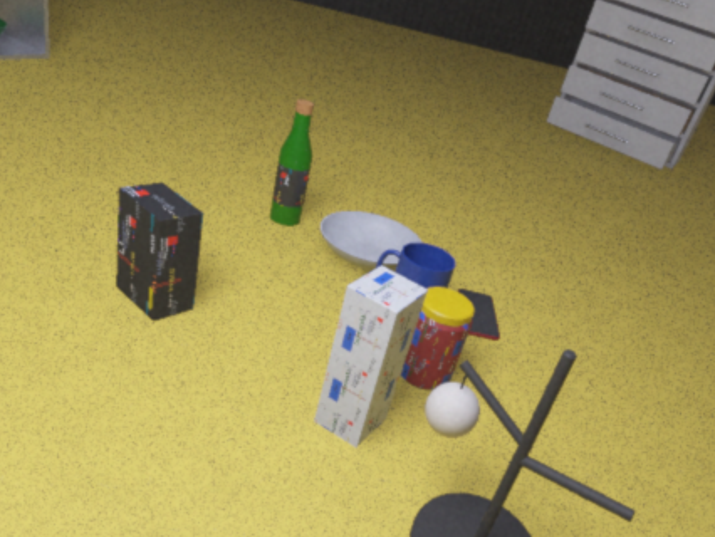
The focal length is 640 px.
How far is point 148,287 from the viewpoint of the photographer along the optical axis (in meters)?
0.90

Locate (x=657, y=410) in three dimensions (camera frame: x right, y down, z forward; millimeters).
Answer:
(485, 229, 986)

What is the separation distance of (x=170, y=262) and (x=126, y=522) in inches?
13.99

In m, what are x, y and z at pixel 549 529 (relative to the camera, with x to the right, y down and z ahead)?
(0.228, 0.311, 0.729)

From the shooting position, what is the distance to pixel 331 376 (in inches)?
30.18

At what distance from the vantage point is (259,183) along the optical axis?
139.1cm

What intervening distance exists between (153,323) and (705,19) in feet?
6.75

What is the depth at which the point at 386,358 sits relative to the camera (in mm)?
724

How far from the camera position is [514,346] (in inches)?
41.69

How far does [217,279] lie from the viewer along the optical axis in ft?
3.42

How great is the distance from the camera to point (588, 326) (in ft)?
3.85

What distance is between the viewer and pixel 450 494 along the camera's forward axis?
0.73 metres

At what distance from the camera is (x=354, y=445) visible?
0.78 metres

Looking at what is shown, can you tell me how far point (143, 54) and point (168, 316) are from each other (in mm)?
1308

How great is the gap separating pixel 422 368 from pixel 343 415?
6.22 inches

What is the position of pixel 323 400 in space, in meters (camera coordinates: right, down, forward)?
(-0.042, 0.162, 0.787)
